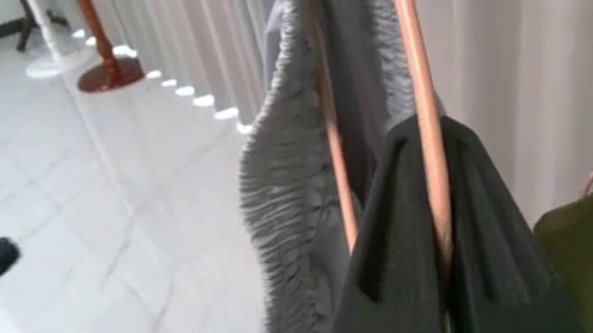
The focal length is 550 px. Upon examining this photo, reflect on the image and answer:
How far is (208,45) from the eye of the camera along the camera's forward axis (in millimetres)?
2390

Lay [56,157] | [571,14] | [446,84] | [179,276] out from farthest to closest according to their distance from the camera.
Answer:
[56,157] > [179,276] > [446,84] > [571,14]

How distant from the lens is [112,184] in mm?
2352

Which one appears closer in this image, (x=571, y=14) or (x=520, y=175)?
(x=571, y=14)

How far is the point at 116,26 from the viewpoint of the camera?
311.8cm

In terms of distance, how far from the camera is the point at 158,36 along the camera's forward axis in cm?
272.5

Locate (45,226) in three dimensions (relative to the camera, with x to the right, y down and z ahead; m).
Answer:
(-0.915, 0.219, 2.186)

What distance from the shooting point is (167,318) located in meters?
1.698

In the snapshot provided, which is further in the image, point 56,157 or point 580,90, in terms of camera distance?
point 56,157

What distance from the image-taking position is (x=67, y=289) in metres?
1.883

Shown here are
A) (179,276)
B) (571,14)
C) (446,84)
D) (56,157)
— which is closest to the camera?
(571,14)

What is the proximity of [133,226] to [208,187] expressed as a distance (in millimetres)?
300

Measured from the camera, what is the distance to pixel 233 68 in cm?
231.1

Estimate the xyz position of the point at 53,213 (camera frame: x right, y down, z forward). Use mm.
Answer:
(-912, 174, 2251)

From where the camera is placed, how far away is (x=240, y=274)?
5.845 ft

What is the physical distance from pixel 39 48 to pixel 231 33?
7.165ft

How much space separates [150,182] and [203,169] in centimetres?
21.2

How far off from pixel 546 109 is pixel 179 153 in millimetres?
1632

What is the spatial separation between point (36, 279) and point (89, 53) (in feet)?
6.602

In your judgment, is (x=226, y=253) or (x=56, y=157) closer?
(x=226, y=253)

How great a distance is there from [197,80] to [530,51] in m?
1.789

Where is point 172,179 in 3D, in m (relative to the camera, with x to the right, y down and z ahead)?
(-0.486, 0.048, 2.298)

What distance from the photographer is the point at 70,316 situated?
1779mm
